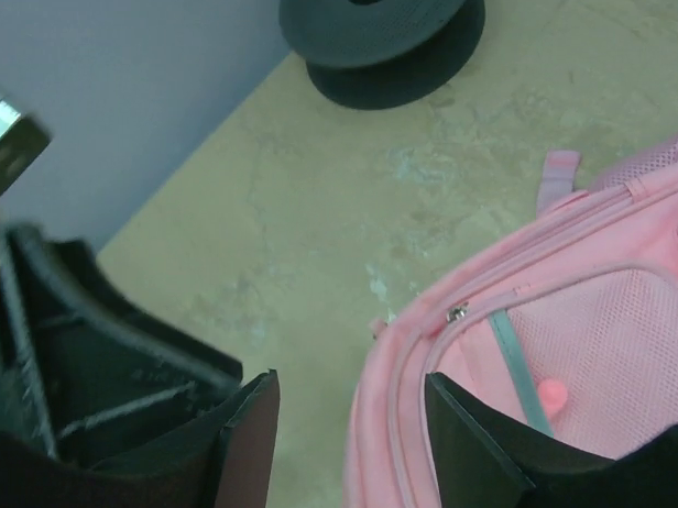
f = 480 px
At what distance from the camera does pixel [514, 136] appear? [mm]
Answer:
419 mm.
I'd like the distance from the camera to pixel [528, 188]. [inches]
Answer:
16 in.
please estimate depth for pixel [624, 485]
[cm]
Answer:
4 cm.
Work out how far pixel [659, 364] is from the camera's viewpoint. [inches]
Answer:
8 in.
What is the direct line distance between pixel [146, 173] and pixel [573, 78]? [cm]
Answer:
46 cm.
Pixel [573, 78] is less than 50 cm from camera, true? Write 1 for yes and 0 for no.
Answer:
1
